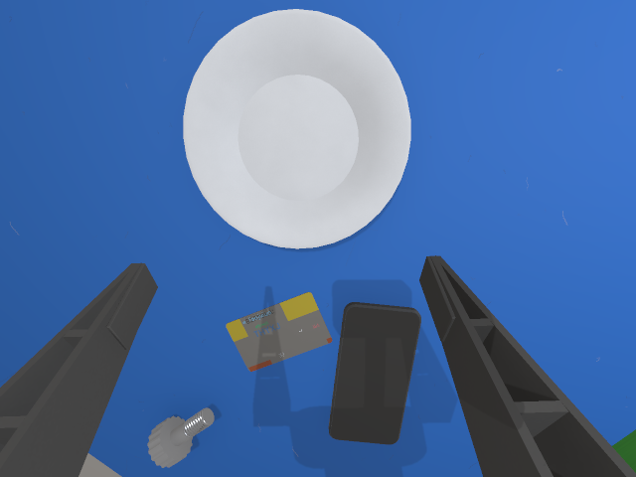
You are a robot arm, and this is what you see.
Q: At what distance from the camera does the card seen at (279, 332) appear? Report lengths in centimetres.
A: Approximately 28.4 cm.
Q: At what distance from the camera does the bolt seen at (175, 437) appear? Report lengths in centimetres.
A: Approximately 28.0 cm.
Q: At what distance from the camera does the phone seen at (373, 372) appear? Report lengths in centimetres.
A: Approximately 28.3 cm.
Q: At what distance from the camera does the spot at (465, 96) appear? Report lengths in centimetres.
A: Approximately 23.9 cm.
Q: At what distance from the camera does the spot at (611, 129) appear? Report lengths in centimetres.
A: Approximately 24.3 cm.
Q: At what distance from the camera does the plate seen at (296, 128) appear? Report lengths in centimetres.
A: Approximately 24.2 cm.
